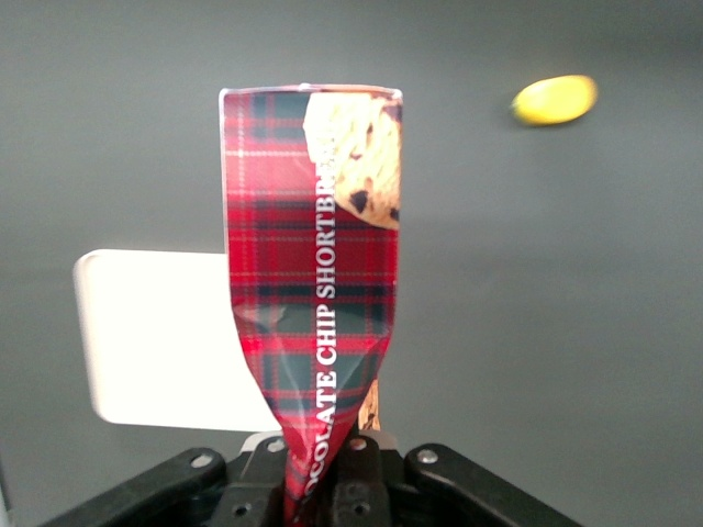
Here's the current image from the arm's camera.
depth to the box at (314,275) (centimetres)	10.1
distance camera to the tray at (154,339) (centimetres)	61.5
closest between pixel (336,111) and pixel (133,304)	pixel (336,111)
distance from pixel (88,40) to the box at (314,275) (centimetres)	61.0
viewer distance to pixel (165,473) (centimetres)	10.4
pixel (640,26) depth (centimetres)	49.1
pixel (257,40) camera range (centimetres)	51.8
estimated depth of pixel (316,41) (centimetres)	51.3
